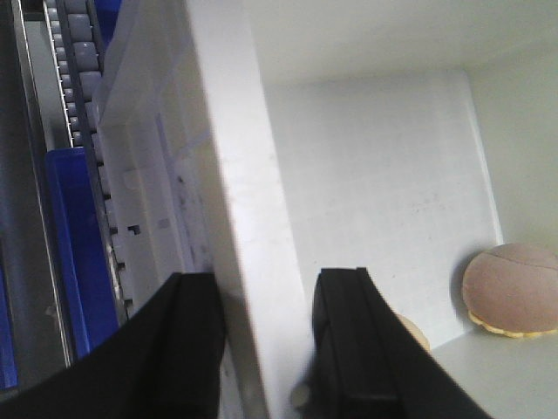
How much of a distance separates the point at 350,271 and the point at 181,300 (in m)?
0.042

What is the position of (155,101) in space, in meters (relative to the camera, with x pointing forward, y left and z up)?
(0.179, 0.047, 0.037)

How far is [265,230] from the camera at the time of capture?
0.103m

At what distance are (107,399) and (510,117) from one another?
465mm

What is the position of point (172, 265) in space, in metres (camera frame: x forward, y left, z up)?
(0.233, 0.052, -0.040)

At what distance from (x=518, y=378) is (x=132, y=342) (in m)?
0.319

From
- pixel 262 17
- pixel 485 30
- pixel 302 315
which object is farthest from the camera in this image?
pixel 485 30

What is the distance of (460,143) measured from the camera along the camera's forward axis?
0.441 m

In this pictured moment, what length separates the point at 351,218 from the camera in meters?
0.370

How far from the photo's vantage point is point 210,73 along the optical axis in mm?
106

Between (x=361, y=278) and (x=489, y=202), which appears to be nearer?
(x=361, y=278)

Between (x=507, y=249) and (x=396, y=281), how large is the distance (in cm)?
11.4

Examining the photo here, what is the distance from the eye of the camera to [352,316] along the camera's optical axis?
0.091m

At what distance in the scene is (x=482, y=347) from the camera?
0.366 meters

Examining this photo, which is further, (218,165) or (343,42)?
(343,42)

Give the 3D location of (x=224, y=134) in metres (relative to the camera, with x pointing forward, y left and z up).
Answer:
(0.103, 0.011, 0.013)

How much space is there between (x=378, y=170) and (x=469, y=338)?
0.554 ft

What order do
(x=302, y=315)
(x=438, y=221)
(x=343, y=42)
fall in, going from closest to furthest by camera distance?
(x=302, y=315), (x=343, y=42), (x=438, y=221)

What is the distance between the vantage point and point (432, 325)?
0.386 m

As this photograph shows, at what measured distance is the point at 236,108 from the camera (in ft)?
0.348

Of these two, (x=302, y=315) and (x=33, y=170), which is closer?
(x=302, y=315)

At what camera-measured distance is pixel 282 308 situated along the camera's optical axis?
10.1cm

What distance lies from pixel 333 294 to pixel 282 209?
2.3cm
